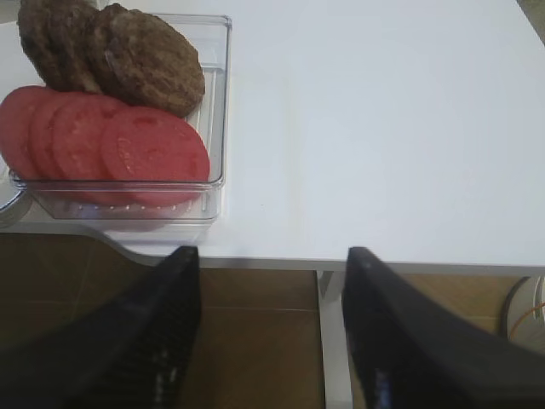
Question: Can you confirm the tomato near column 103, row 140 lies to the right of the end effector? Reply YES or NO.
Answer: NO

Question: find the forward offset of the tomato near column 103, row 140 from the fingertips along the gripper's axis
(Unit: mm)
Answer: ~164 mm

